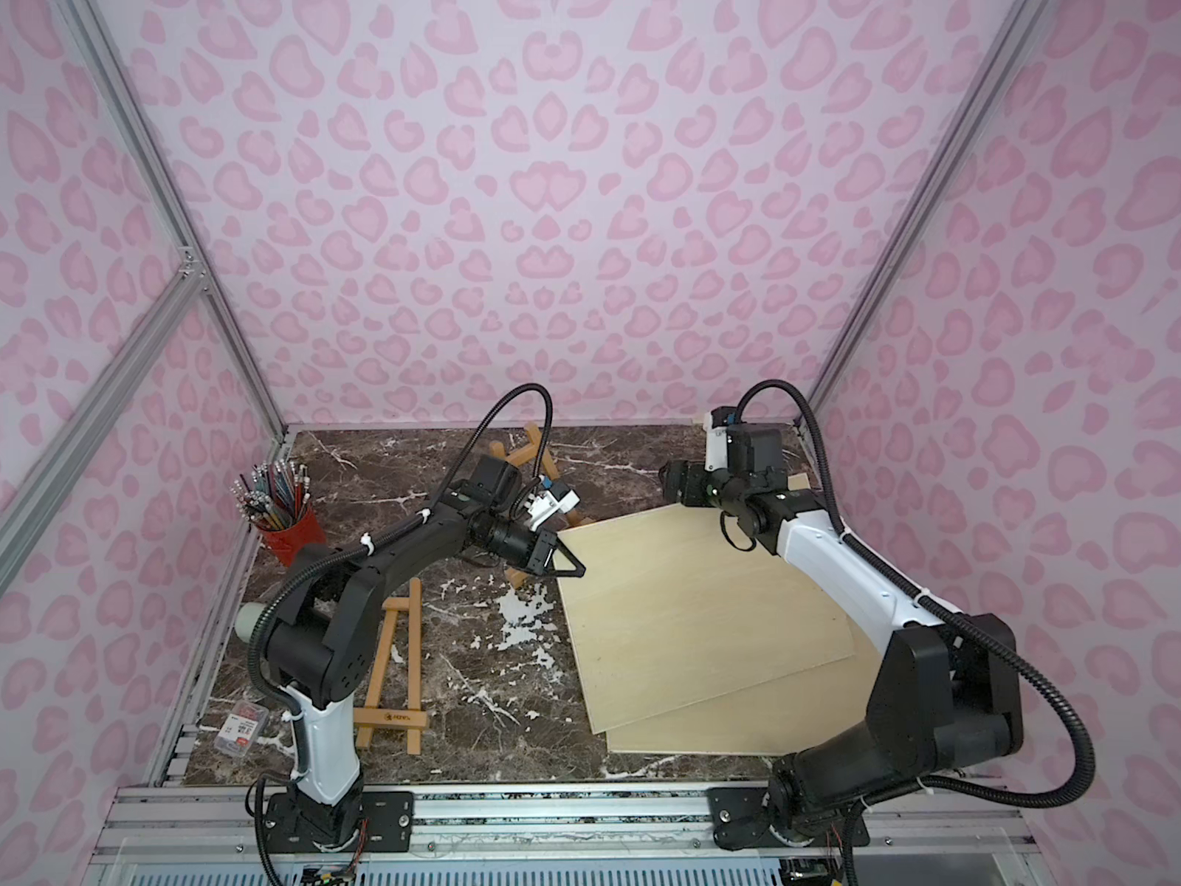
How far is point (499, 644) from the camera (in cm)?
91.9
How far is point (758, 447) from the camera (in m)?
0.68
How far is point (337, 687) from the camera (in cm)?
50.4
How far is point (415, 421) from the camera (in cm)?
127.8
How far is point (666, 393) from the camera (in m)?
1.22
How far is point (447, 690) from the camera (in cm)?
86.9
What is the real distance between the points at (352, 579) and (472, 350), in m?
0.71
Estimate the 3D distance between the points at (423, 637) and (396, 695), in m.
0.10
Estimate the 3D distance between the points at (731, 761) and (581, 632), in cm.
28.1
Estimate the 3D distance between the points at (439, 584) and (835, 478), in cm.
85.8
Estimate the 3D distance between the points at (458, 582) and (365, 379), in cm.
49.0
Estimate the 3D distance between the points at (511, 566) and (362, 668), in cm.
31.2
